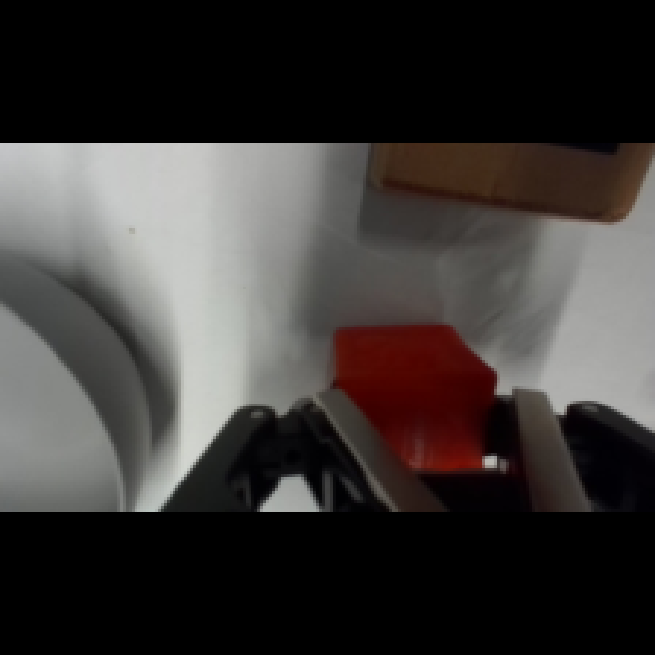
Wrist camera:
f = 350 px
> What's the depth to the red cube located at 410,384? Round it. Reply in plain English.
About 0.12 m from the camera.
> Let me know the depth of the spot at 314,428. Round it. Reply in plain English.
0.10 m.
> Of the two, the spot at 621,437 and the spot at 618,343, which is closest to the camera? Reply in plain English.
Pretty sure it's the spot at 621,437.
> what's the real distance the red cube located at 410,384 to the spot at 402,293
Round it. Reply in plain English.
The distance is about 0.06 m.
